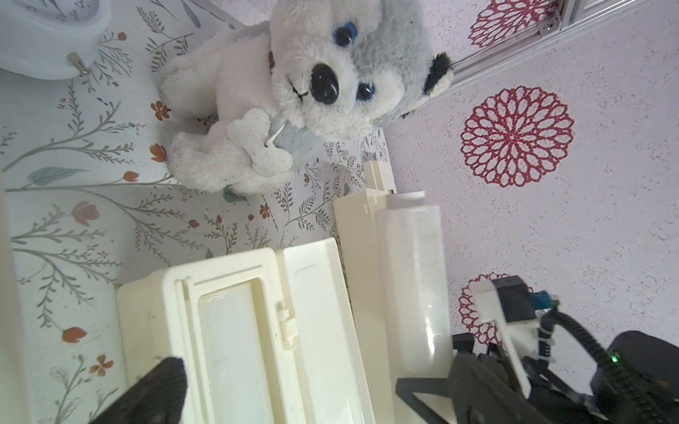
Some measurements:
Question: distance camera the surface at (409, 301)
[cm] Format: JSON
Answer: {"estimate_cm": 27.8}

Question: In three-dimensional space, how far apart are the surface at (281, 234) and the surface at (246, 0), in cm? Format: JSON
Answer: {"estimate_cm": 30.7}

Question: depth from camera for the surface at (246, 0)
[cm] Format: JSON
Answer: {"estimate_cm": 38.3}

